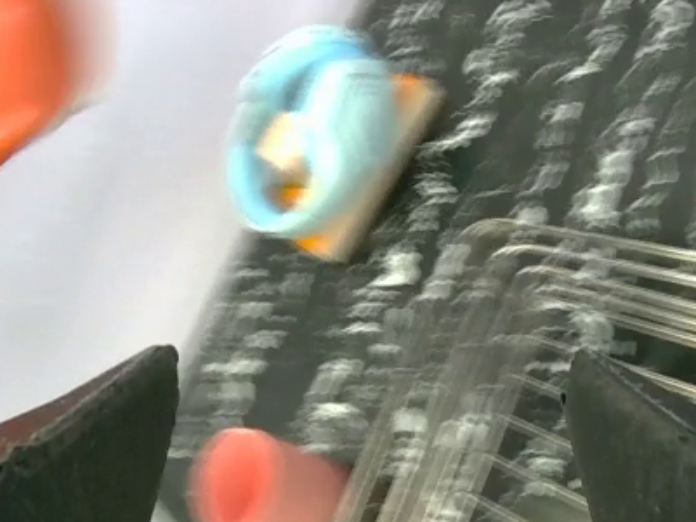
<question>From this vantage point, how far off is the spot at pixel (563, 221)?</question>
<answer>0.530 metres</answer>
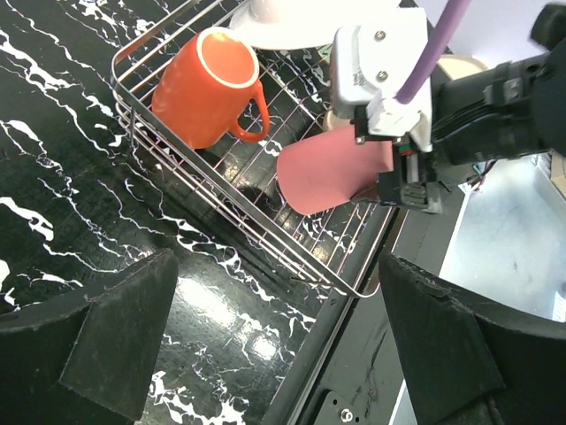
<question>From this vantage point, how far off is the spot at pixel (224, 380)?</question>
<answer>0.353 metres</answer>
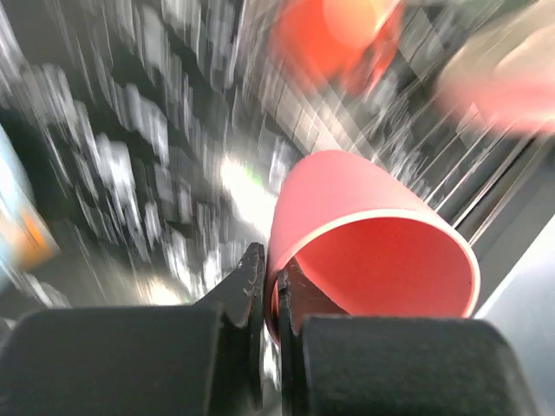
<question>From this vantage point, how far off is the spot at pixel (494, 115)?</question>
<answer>0.324 metres</answer>
